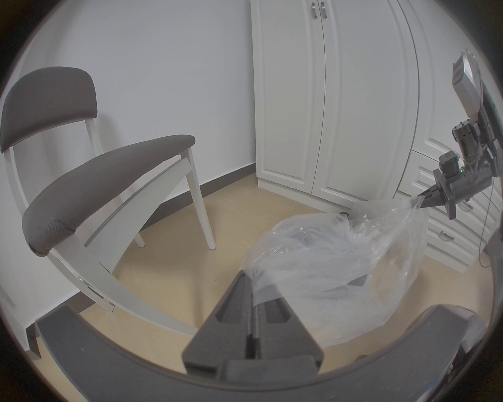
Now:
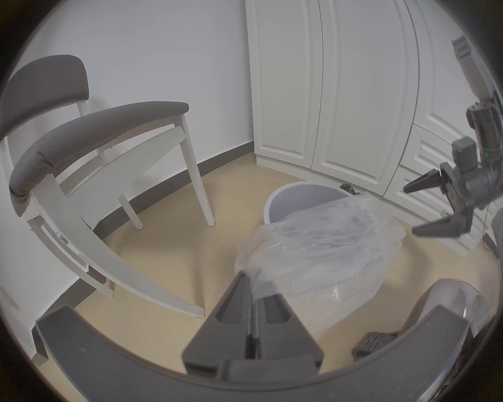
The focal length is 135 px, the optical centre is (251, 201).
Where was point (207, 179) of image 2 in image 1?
[208, 201]
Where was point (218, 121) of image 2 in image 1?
[222, 143]
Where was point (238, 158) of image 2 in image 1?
[239, 179]
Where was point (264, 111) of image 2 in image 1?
[267, 136]
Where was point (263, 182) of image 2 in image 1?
[263, 205]
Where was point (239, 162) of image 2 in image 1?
[240, 183]
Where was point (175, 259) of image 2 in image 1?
[176, 281]
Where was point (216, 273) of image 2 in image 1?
[215, 296]
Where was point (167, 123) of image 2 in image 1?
[174, 153]
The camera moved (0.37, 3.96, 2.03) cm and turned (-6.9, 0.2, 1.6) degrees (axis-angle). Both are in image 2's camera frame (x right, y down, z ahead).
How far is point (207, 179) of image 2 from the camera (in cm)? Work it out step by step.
Same point in image 1: (208, 201)
Lens distortion: small
Without the rotation = (208, 201) rotated by (6.9, -0.2, -1.6) degrees = (207, 186)
Parallax in y = 186 − 179 = 7 px, too small to triangulate
Estimated depth ≈ 84.0 cm
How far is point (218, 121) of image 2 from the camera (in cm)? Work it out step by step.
Same point in image 1: (222, 143)
Lens distortion: too large to triangulate
Estimated depth ≈ 79.4 cm
